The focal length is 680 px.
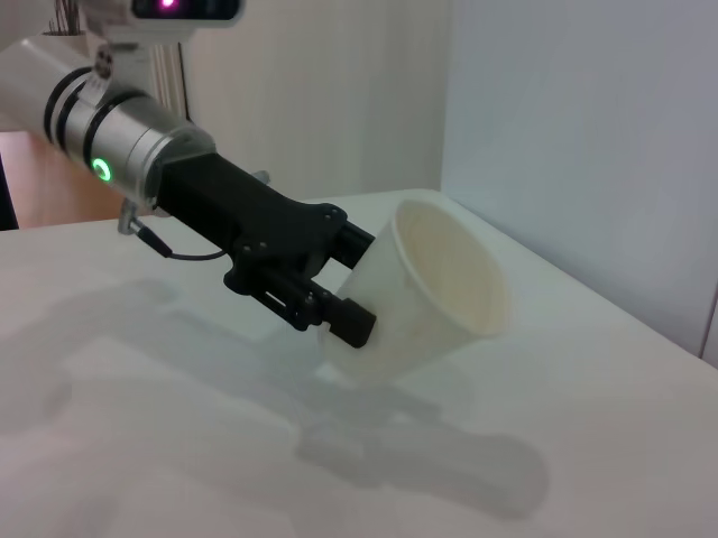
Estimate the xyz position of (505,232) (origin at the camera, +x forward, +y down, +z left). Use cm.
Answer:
(75.6, -4.3, -15.4)

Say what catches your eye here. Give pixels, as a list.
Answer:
- cup (432, 294)

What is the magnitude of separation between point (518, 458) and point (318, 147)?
3.587 ft

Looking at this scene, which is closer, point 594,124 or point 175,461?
point 175,461

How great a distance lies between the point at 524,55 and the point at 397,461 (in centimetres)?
45.0

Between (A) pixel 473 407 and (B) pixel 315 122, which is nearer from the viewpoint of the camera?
(A) pixel 473 407

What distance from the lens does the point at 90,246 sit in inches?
26.46

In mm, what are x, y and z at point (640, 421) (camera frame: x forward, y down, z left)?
(449, 99, -179)

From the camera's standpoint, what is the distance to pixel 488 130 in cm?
75.9

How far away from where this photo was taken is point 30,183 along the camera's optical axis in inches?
100.68

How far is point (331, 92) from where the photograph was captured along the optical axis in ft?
4.269

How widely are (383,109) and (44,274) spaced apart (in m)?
0.630

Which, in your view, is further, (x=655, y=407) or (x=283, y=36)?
(x=283, y=36)

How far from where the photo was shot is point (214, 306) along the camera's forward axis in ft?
1.879

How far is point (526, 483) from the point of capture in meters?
0.392

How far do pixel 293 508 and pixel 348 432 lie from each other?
70 millimetres

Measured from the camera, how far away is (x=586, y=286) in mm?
630

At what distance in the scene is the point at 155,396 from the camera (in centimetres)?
45.8
